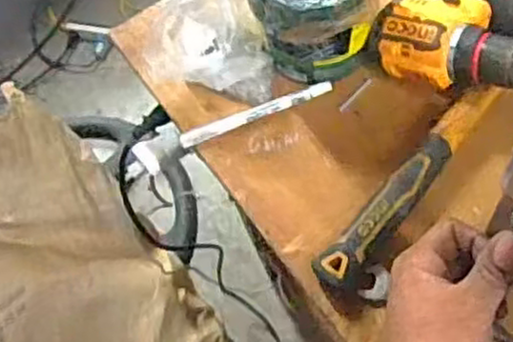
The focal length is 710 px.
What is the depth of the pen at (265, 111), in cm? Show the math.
Opposite edges: (179, 144), (331, 83)
True span across the view ~ 14.6 cm
Span in the image = sqrt((331 - 179)**2 + (144 - 83)**2) = 164 px
Depth = focal length * true span / span in the image = 710 * 14.6 / 164 = 63.2 cm
